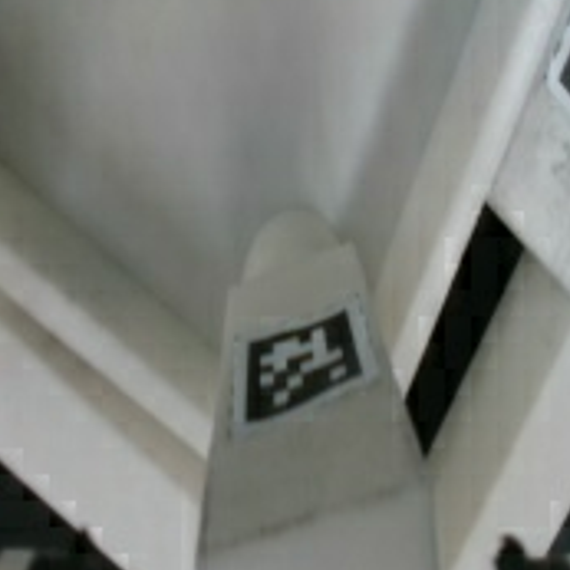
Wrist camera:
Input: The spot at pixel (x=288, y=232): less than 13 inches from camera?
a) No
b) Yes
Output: b
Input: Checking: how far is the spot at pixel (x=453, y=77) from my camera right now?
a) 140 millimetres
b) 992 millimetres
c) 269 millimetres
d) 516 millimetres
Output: a
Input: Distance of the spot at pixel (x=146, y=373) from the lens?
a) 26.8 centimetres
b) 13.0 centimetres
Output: b
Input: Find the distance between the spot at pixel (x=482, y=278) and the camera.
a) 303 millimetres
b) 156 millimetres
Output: b
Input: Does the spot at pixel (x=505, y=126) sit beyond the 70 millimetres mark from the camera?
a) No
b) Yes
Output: b
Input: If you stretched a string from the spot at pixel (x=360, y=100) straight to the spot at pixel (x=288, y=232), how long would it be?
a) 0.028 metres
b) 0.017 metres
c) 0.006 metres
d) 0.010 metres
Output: a
